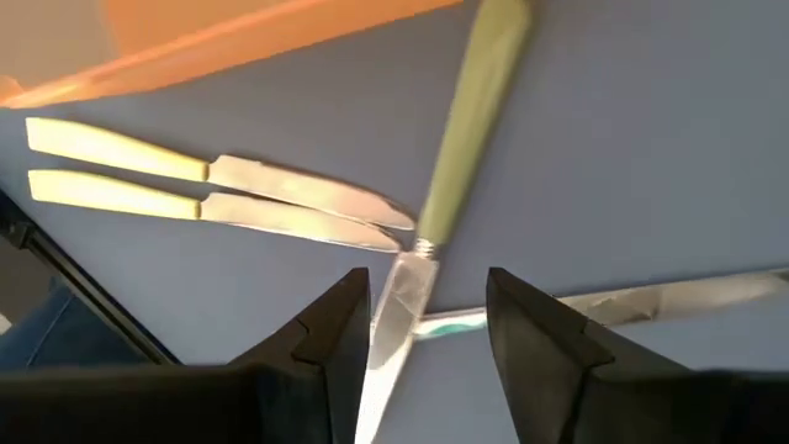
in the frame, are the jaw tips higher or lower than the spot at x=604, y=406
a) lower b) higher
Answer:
b
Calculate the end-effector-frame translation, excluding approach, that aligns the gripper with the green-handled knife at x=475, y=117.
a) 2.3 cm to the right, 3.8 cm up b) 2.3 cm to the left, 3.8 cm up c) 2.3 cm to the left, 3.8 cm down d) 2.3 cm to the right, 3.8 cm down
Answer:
a
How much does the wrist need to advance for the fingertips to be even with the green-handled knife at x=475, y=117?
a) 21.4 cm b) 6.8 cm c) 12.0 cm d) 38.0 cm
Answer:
b
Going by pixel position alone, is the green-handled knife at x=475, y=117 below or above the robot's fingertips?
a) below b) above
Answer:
b
